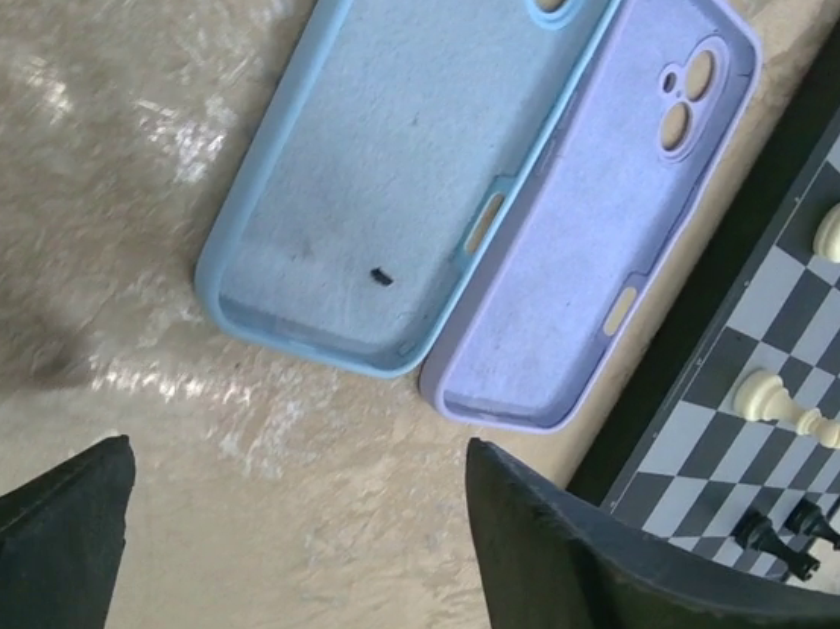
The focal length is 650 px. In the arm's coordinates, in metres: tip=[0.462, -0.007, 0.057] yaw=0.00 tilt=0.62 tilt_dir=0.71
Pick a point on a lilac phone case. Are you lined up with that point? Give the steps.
Lilac phone case: at (591, 231)
Where the gripper would land if lowered vertically: (232, 373)
Offset right in the picture ≈ 0.129 m
Offset up in the picture ≈ 0.024 m
Picture right, in the arm's axes = (cos(yaw), sin(yaw)) = (cos(0.00), sin(0.00)) = (1.000, 0.000)
Picture up, in the arm's axes = (-sin(yaw), cos(yaw)) = (0.000, 1.000)
Move = offset right * picture right + offset up * picture up = 0.129 * (1.000, 0.000) + 0.024 * (0.000, 1.000) = (0.129, 0.024) m
New position = tip + move = (0.462, -0.007) + (0.129, 0.024) = (0.591, 0.017) m
Distance to move = sqrt(0.129^2 + 0.024^2) = 0.131 m
Lined up (within 0.02 m)? 0.131 >= 0.02, so no
